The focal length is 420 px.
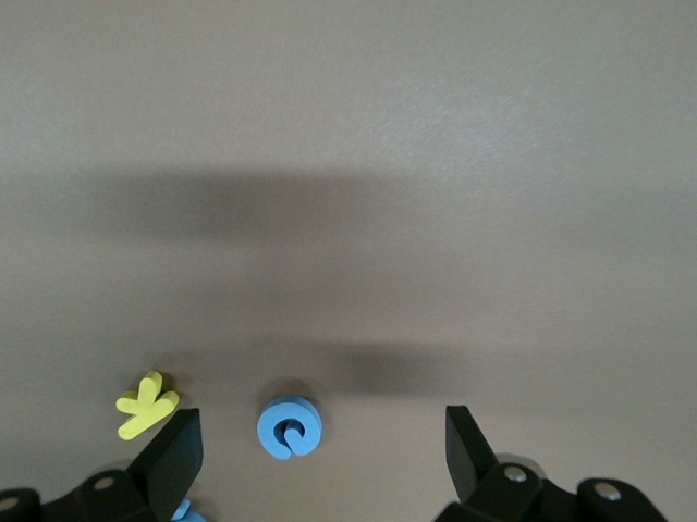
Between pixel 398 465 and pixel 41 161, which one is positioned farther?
pixel 398 465

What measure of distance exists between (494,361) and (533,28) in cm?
15.1

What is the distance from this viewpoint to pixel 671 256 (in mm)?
195

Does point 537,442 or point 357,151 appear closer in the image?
point 357,151

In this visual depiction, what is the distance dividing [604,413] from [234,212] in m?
0.210

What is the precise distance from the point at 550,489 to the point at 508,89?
0.153 metres

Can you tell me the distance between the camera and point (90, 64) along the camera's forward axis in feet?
0.592

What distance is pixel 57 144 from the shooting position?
18.8cm

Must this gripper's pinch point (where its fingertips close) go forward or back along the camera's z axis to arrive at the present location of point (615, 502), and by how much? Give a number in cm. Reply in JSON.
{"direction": "back", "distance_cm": 7.3}

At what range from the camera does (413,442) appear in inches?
8.60

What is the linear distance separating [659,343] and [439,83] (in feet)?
0.540

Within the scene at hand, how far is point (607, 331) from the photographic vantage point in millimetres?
204

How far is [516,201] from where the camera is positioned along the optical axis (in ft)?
0.626

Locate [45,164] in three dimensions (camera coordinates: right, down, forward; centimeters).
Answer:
(-13.9, -4.5, 19.0)

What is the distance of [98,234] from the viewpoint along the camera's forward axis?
19.7 cm

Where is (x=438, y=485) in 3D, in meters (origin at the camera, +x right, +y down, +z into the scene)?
(0.047, 0.119, 0.224)

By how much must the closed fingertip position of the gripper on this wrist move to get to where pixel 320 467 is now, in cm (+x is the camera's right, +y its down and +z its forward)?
(-0.5, 4.9, 5.9)

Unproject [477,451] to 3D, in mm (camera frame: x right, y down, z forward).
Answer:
(35, 53, 117)

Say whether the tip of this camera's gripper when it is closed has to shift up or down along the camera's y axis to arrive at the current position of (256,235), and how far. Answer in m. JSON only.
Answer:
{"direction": "up", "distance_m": 0.072}

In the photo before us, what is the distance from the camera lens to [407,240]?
19.5 centimetres

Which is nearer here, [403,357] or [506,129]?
[506,129]

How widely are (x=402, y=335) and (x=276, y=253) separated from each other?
0.072 m

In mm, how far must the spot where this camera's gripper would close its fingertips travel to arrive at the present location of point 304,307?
56

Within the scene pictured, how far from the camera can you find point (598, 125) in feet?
0.600

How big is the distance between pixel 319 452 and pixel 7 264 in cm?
18.0
